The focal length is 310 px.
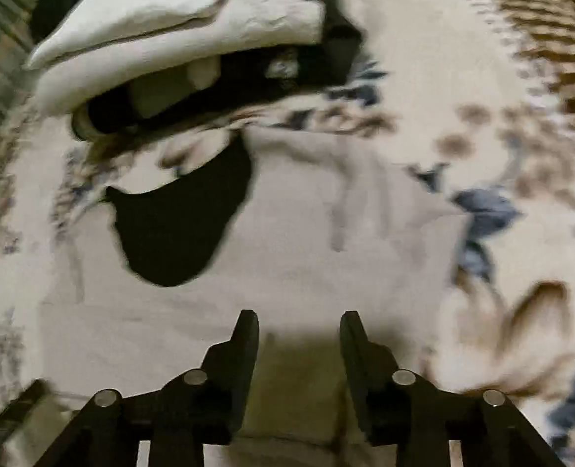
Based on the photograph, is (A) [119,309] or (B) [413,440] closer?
(B) [413,440]

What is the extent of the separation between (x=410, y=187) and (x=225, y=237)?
0.118 metres

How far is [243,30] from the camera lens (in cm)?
18.2

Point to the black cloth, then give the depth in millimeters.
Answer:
(182, 227), 213 millimeters

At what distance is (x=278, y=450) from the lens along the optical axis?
140 mm

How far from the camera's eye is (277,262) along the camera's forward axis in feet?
0.590

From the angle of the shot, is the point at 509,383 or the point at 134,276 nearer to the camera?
the point at 509,383

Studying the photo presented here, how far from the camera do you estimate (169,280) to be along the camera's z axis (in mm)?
202

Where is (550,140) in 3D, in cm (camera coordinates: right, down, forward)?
(18.1, -6.6, 14.6)

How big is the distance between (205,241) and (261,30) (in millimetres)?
154

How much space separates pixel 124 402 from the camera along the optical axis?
0.220ft

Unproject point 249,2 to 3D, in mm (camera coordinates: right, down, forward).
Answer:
(-30, -172, 180)

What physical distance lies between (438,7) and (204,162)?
0.282m

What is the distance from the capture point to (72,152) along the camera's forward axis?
1.122ft

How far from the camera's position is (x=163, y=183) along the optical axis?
0.253 metres

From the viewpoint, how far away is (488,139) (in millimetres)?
164

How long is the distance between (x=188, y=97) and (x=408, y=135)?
18.7 centimetres
